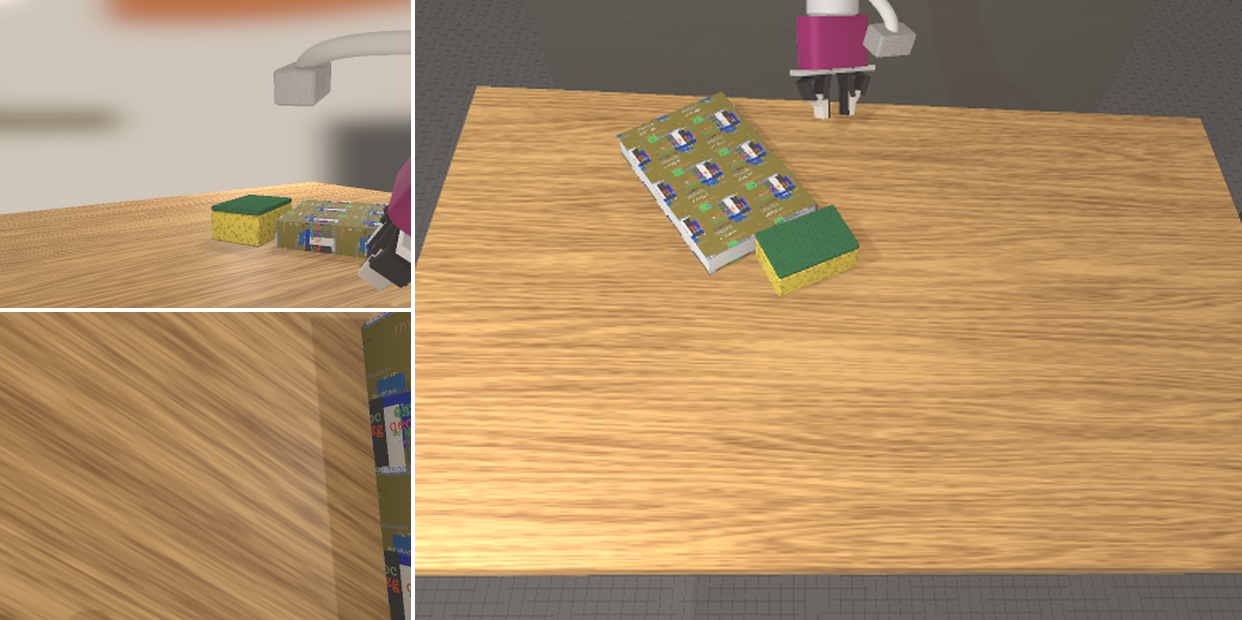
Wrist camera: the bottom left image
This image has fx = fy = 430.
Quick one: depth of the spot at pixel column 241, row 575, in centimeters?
15.2 centimeters.
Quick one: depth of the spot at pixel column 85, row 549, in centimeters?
13.6 centimeters.
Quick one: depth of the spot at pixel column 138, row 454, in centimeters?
14.3 centimeters.
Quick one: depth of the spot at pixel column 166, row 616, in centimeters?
14.3 centimeters.
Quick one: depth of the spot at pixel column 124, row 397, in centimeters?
14.2 centimeters.
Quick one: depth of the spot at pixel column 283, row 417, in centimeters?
16.1 centimeters.
